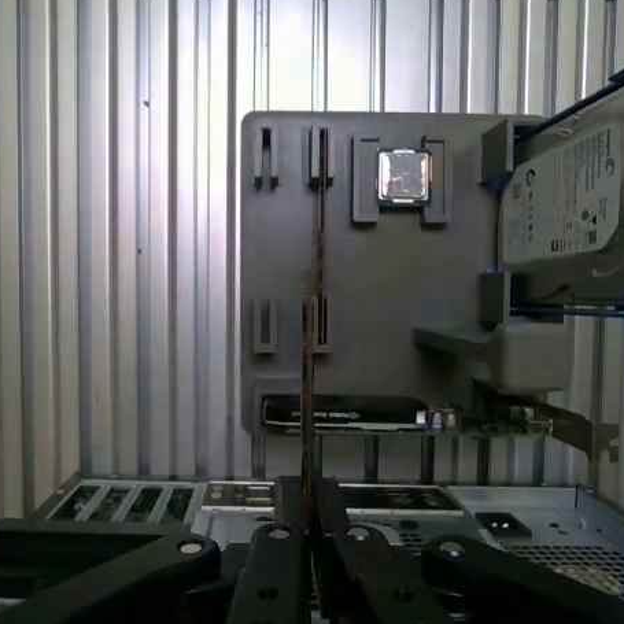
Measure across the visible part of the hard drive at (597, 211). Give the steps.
True size: about 9.8 cm
Endpoints: (594, 103), (601, 304)
Size in pixels = sqrt((601 - 594)^2 + (304 - 103)^2) = 201 px
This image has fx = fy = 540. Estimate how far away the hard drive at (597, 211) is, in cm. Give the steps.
Depth = focal length * true size / size in pixels = 540 * 9.8 / 201 = 26.3 cm
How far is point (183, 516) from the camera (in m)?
0.307
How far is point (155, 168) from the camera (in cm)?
35.9
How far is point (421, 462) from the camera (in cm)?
37.6
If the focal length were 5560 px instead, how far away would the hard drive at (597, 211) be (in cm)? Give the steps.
Depth = focal length * true size / size in pixels = 5560 * 9.8 / 201 = 271.1 cm
